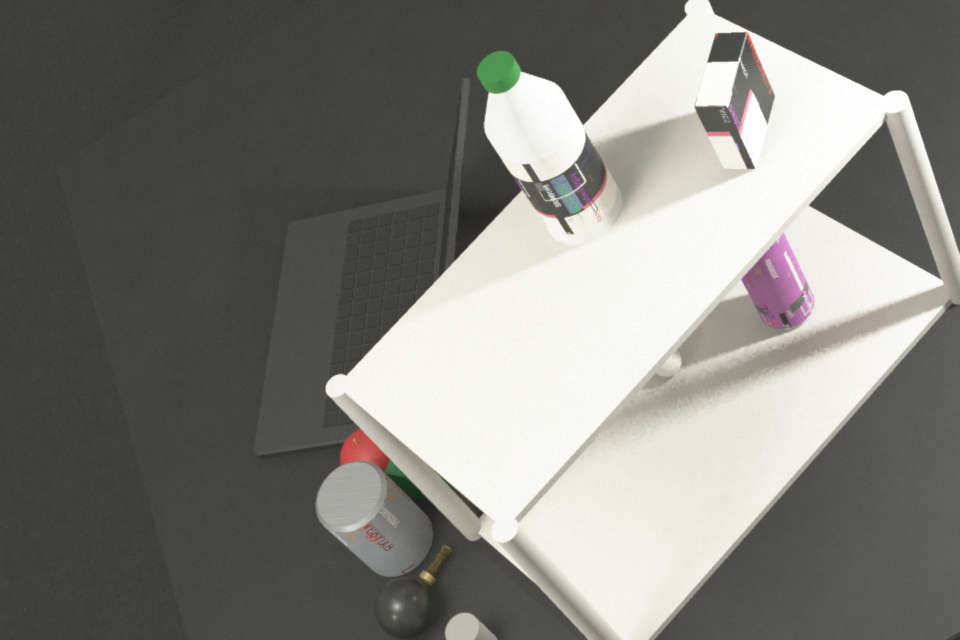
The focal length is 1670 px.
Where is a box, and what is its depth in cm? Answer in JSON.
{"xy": [735, 100], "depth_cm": 128.0}
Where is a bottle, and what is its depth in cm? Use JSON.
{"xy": [548, 152], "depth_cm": 126.8}
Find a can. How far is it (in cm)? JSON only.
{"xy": [374, 518], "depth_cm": 152.7}
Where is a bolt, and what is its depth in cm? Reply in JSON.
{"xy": [435, 566], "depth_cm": 158.7}
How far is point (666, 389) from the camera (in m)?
1.589
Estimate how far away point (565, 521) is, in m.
1.557
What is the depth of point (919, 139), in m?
1.338
